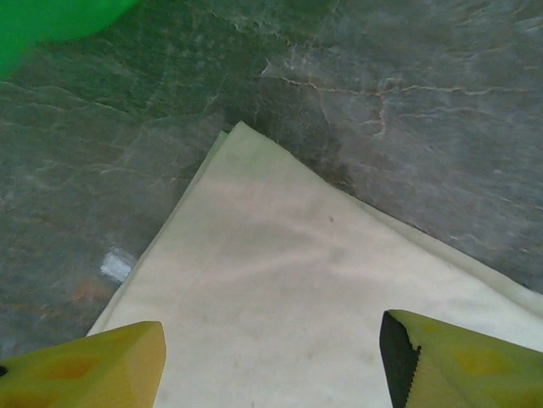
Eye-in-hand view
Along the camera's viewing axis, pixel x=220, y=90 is 120 millimeters out.
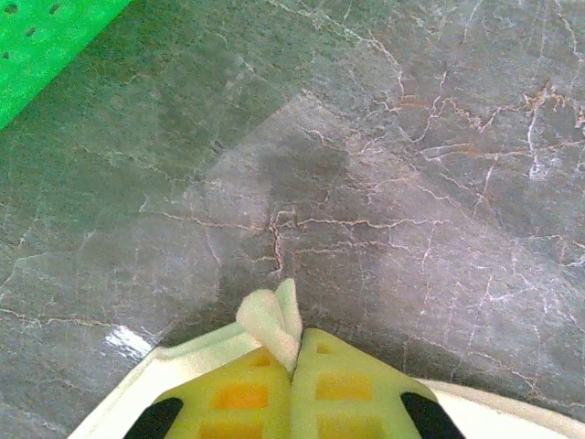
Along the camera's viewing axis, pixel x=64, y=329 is 123 millimeters out.
